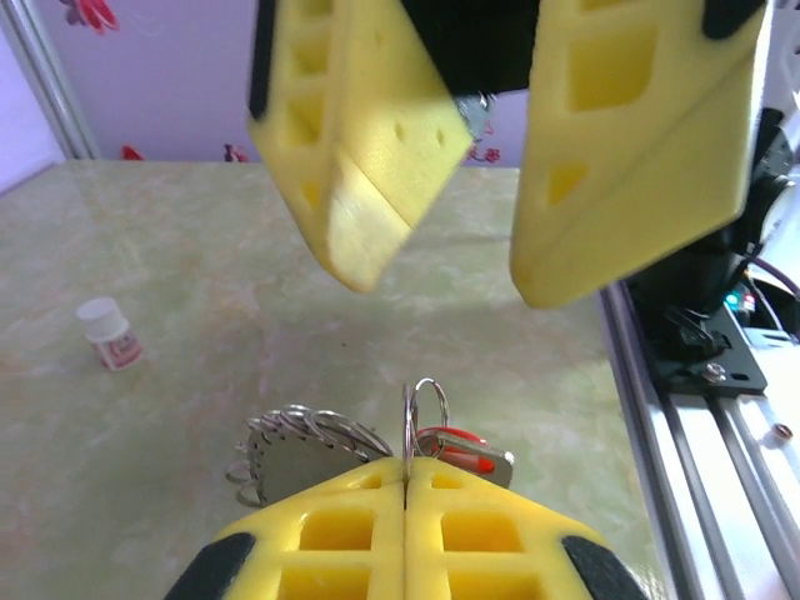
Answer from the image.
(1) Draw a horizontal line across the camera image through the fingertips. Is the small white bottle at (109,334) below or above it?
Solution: above
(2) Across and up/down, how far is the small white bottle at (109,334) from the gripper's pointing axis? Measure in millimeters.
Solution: left by 214mm, down by 119mm
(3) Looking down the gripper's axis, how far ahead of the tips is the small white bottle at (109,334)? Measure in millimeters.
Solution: 220mm
